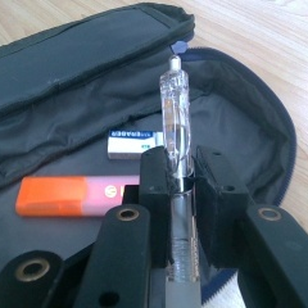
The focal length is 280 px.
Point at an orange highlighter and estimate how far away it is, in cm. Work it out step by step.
Position in the image: (71, 195)
Opposite edges: (77, 176), (77, 216)
Apparent size = 216 - 176 = 40 px
Actual size ≈ 2.4 cm
Distance from the camera = focal length * actual size / apparent size = 280 * 2.4 / 40 = 16.8 cm
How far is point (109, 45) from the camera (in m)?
0.216
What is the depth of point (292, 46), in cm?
27.5
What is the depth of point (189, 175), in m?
0.092
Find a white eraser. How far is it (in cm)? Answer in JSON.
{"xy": [135, 141], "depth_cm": 19.3}
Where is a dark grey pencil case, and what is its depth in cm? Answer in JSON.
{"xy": [77, 82], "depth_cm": 19.6}
